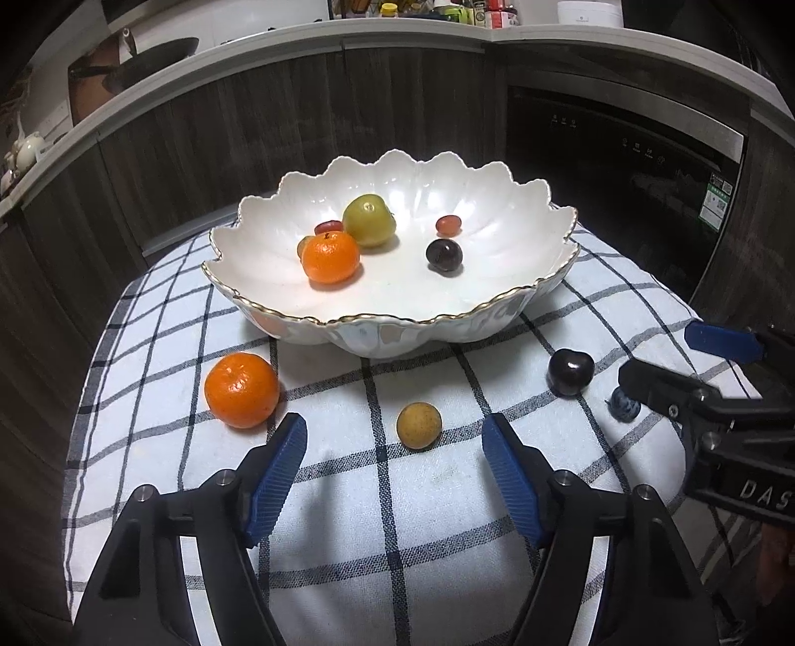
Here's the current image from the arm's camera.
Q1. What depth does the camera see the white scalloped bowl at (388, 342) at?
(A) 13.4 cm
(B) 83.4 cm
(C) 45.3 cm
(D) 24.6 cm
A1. (A) 13.4 cm

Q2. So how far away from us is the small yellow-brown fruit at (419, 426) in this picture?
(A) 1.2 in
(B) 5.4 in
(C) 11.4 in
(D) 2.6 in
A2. (B) 5.4 in

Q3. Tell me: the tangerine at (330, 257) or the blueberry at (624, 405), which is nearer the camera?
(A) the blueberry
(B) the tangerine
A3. (A) the blueberry

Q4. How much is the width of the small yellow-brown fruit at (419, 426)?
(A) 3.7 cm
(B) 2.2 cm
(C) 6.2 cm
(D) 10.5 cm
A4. (B) 2.2 cm

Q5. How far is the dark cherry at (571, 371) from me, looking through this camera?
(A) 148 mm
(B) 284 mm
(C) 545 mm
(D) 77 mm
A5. (A) 148 mm

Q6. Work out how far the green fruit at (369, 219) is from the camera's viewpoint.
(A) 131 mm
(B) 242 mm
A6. (B) 242 mm

